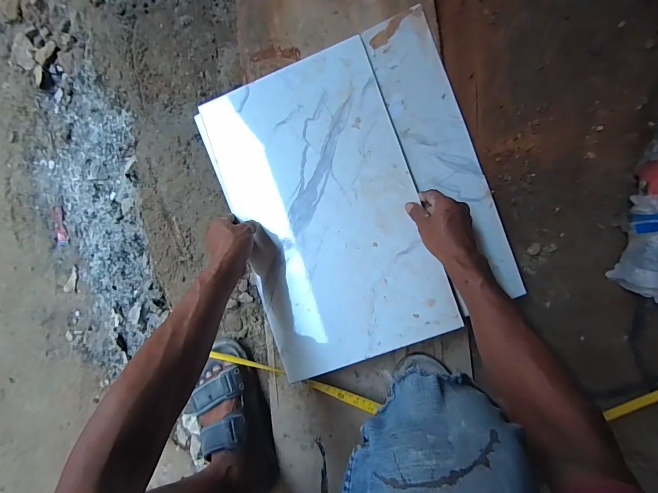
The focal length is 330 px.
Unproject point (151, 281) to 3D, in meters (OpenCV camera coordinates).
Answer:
(-0.364, 0.071, 0.681)

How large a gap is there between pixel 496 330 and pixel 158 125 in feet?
2.200

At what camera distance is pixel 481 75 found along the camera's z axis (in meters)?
0.548

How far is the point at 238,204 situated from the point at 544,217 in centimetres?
51.2

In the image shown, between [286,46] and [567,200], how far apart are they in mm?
543

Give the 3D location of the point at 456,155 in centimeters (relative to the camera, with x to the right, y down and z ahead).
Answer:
(20.4, -14.6, 53.2)

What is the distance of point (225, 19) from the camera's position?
2.068 ft

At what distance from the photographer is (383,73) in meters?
0.548

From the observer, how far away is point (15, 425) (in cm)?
80.5

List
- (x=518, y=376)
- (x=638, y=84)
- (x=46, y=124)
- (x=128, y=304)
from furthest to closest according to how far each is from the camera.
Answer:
(x=46, y=124) → (x=128, y=304) → (x=638, y=84) → (x=518, y=376)

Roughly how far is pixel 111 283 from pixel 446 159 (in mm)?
706

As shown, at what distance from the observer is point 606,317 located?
532 millimetres

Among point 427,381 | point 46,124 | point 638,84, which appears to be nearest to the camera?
point 427,381

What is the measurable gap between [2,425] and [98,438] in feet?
2.827

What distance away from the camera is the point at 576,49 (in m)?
0.534

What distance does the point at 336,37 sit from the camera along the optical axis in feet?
1.888

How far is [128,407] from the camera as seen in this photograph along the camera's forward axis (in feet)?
0.935

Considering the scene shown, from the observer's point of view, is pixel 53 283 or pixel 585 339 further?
pixel 53 283

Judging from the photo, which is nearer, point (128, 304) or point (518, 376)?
point (518, 376)

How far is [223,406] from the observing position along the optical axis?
54.2 cm

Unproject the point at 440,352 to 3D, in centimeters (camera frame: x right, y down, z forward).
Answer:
(19.0, 18.0, 56.3)

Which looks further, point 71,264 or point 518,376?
point 71,264

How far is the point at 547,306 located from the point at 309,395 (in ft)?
1.393
